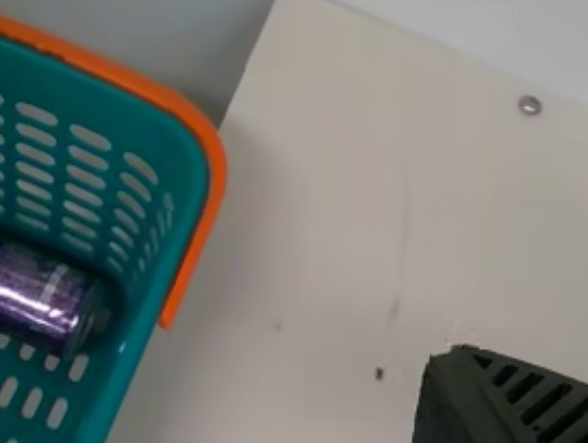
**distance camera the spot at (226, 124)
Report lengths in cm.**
49.2

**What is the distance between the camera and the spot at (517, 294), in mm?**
489

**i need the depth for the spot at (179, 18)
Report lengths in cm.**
59.6

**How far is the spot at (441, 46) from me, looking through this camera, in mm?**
556

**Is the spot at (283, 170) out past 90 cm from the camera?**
no

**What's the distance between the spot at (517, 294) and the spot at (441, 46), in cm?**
16.6

